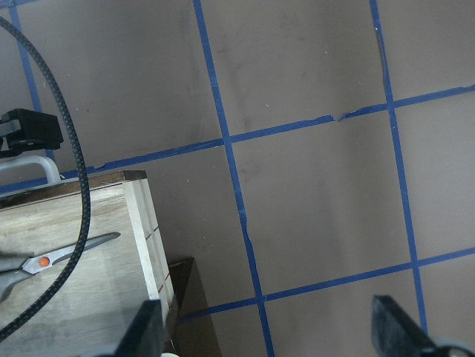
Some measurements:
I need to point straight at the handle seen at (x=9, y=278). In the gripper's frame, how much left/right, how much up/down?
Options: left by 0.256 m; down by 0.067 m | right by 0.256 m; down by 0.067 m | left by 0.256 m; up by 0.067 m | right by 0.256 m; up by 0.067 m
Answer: left by 0.256 m; down by 0.067 m
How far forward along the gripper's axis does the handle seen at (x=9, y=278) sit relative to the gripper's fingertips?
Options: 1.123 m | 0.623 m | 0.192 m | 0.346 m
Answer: 0.192 m
